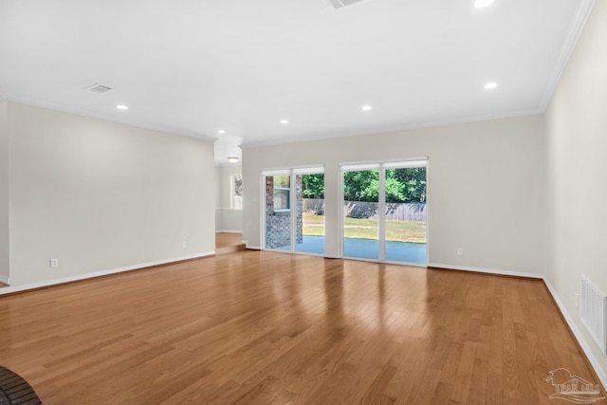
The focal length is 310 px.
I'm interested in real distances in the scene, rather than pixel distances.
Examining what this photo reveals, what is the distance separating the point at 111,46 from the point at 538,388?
4.46m

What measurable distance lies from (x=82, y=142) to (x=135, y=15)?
342 centimetres

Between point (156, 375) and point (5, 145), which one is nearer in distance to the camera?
point (156, 375)

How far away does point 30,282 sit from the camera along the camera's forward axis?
4441mm

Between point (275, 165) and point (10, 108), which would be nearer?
point (10, 108)

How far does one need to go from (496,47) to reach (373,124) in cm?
304

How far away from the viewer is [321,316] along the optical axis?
3.43m

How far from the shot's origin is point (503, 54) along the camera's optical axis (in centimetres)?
317

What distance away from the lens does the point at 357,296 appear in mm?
4156

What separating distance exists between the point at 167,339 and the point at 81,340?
778 mm

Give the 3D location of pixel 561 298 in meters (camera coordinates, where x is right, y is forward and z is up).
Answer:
(2.91, 3.52, -1.08)

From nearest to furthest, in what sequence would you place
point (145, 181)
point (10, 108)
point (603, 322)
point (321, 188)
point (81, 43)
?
1. point (603, 322)
2. point (81, 43)
3. point (10, 108)
4. point (145, 181)
5. point (321, 188)

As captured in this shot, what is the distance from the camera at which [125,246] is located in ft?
18.4

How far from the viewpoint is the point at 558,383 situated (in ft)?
7.09

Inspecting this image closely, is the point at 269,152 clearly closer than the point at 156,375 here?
No

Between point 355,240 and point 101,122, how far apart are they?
208 inches

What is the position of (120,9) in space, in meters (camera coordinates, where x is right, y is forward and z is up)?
(-1.41, 2.41, 1.49)

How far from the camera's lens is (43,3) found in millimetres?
2334

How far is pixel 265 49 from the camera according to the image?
305cm

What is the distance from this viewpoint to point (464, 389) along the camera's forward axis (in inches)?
82.0

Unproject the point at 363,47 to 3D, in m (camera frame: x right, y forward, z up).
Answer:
(0.58, 3.02, 1.50)

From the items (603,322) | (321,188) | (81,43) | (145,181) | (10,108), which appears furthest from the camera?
(321,188)

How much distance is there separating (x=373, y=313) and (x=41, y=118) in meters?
5.36
